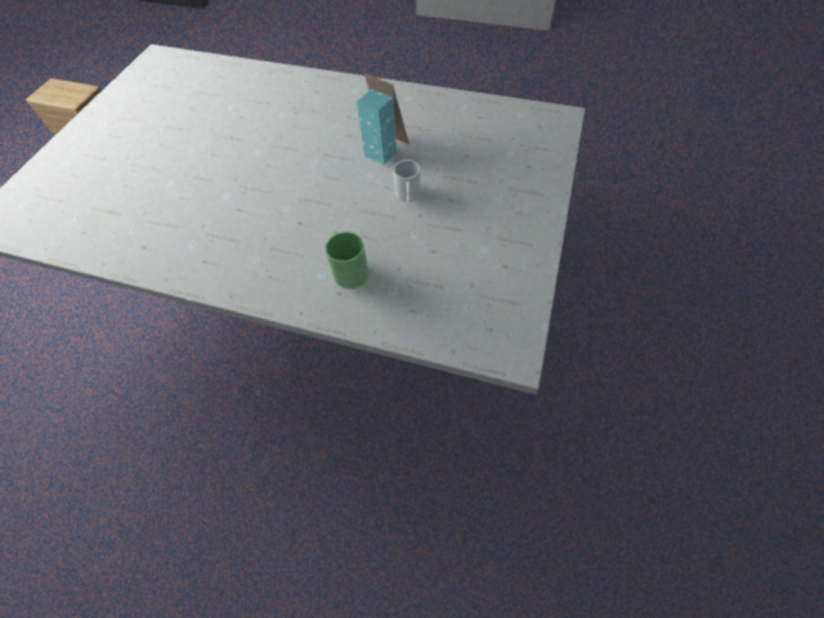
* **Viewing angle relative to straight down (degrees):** 32
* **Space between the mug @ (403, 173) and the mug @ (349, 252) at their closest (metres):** 0.194
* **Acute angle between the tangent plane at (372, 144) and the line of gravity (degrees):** 0
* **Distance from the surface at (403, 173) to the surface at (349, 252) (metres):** 0.281
